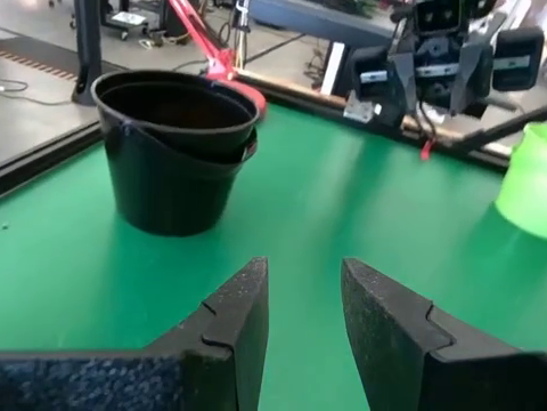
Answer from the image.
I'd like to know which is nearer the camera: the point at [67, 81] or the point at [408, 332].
point at [408, 332]

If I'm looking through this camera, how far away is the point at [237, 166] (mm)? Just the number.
320

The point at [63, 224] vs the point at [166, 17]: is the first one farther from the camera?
no

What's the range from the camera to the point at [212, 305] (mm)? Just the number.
74

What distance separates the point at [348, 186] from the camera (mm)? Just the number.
503

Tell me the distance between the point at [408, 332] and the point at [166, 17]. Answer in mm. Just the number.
4702

